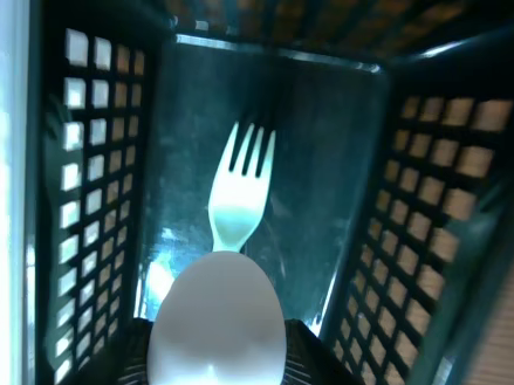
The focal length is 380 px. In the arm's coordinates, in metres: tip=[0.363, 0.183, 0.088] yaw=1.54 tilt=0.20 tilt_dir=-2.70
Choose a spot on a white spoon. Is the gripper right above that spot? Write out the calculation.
White spoon: at (216, 351)
Going straight down, the gripper lands at: (213, 348)
Gap right in the image ≈ 0.002 m
Gap up in the image ≈ 0.003 m
Image right, in the arm's axes = (cos(yaw), sin(yaw)) = (cos(1.54), sin(1.54)) = (0.031, 1.000)
Image up, in the arm's axes = (-sin(yaw), cos(yaw)) = (-1.000, 0.031)
Move = gap right · image right + gap up · image up = 0.002 · (0.031, 1.000) + 0.003 · (-1.000, 0.031) = (-0.003, 0.002) m
New position = tip + move = (0.363, 0.183) + (-0.003, 0.002) = (0.360, 0.185) m
Length of the move = √((-0.003)² + 0.002²) = 0.004 m
Lined up (within 0.02 m)? 0.004 < 0.02, so yes
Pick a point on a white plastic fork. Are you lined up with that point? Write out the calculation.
White plastic fork: at (239, 191)
Going straight down, the gripper lands at: (213, 348)
Gap right in the image ≈ 0.003 m
Gap up in the image ≈ 0.021 m
Image right, in the arm's axes = (cos(yaw), sin(yaw)) = (cos(1.54), sin(1.54)) = (0.031, 1.000)
Image up, in the arm's axes = (-sin(yaw), cos(yaw)) = (-1.000, 0.031)
Move = gap right · image right + gap up · image up = 0.003 · (0.031, 1.000) + 0.021 · (-1.000, 0.031) = (-0.021, 0.004) m
New position = tip + move = (0.363, 0.183) + (-0.021, 0.004) = (0.342, 0.187) m
Length of the move = √((-0.021)² + 0.004²) = 0.021 m
Lined up (within 0.02 m)? 0.021 ≥ 0.02, so no
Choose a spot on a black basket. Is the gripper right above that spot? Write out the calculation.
Black basket: at (460, 71)
Going straight down, the gripper lands at: (213, 348)
Gap right in the image ≈ 0.071 m
Gap up in the image ≈ 0.069 m
Image right, in the arm's axes = (cos(yaw), sin(yaw)) = (cos(1.54), sin(1.54)) = (0.031, 1.000)
Image up, in the arm's axes = (-sin(yaw), cos(yaw)) = (-1.000, 0.031)
Move = gap right · image right + gap up · image up = 0.071 · (0.031, 1.000) + 0.069 · (-1.000, 0.031) = (-0.067, 0.073) m
New position = tip + move = (0.363, 0.183) + (-0.067, 0.073) = (0.296, 0.256) m
Length of the move = √((-0.067)² + 0.073²) = 0.099 m
Lined up (within 0.02 m)? 0.099 ≥ 0.02, so no
